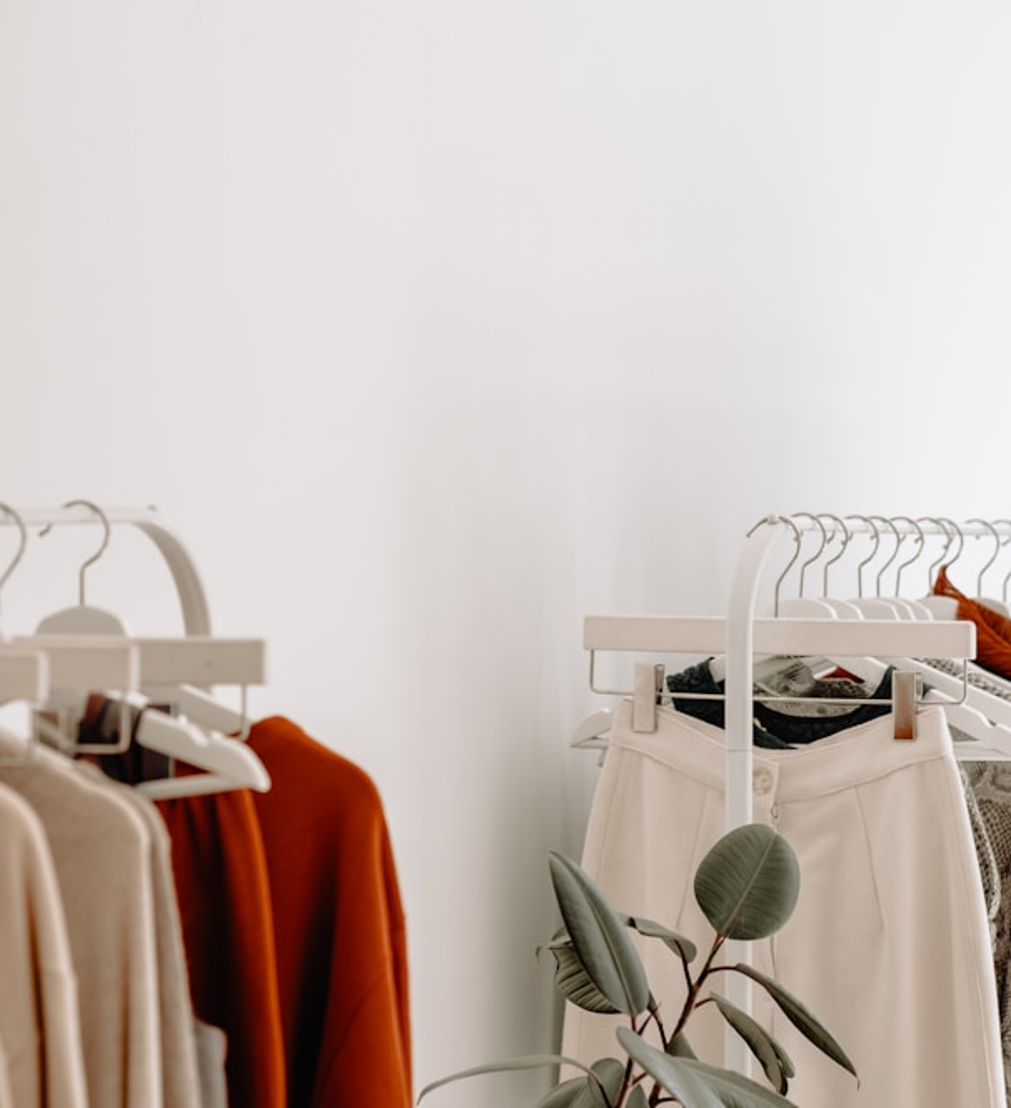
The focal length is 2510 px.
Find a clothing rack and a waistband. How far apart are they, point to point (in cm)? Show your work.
Clothing rack: at (774, 639), depth ≈ 238.0 cm
Waistband: at (788, 766), depth ≈ 247.5 cm
Gap in the image plane ≈ 13.1 cm
Depth gap = 247.5 - 238.0 = 9.5 cm
Total distance = √(gap in the image plane² + depth gap²) = √(13.1² + 9.5²) = 16.2 cm
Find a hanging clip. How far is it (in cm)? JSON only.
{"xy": [905, 703], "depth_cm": 239.8}
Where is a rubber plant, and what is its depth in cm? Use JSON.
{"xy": [623, 985], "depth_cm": 210.1}
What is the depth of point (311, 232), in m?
2.472
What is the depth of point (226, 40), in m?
2.362
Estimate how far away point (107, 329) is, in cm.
223.4
